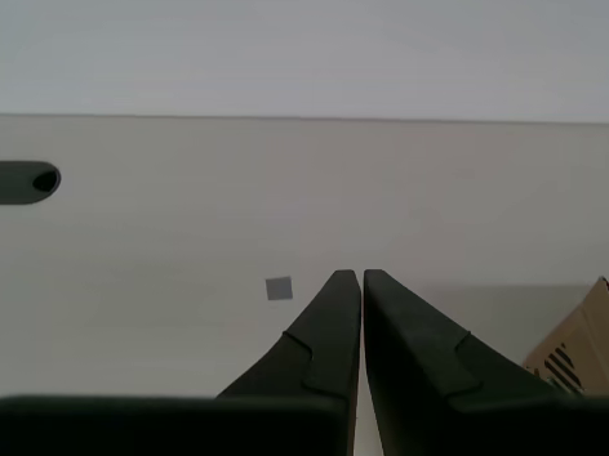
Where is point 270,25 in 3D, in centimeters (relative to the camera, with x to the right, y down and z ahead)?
(-3.6, -21.0, 51.7)

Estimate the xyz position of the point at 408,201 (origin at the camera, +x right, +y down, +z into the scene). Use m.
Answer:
(0.111, -0.029, 0.546)

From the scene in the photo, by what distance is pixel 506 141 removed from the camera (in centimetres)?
61.5

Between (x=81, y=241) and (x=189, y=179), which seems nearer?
(x=81, y=241)

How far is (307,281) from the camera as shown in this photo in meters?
0.479

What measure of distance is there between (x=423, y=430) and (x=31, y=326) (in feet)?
1.466

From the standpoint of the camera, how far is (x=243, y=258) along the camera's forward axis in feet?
1.606

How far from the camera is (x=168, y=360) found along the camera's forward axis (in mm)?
425

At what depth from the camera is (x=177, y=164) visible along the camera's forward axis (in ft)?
1.828

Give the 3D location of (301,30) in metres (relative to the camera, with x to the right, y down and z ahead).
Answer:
(-0.004, -0.208, 0.526)

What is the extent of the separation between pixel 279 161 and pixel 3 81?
0.318 metres

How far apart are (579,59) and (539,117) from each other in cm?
8.7

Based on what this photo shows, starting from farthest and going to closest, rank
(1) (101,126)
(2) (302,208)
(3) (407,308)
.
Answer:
(1) (101,126), (2) (302,208), (3) (407,308)

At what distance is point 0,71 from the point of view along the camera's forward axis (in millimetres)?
543

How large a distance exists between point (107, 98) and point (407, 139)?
0.354 metres

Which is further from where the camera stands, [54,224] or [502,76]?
[502,76]

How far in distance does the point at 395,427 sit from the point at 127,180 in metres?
0.507

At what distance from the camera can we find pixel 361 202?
54.0 centimetres

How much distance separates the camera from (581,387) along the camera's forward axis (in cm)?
35.8

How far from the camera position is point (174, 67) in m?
0.552

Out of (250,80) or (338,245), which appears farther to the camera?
(250,80)

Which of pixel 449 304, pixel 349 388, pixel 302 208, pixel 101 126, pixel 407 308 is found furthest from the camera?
pixel 101 126

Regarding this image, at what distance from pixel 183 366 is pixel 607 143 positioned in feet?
1.841
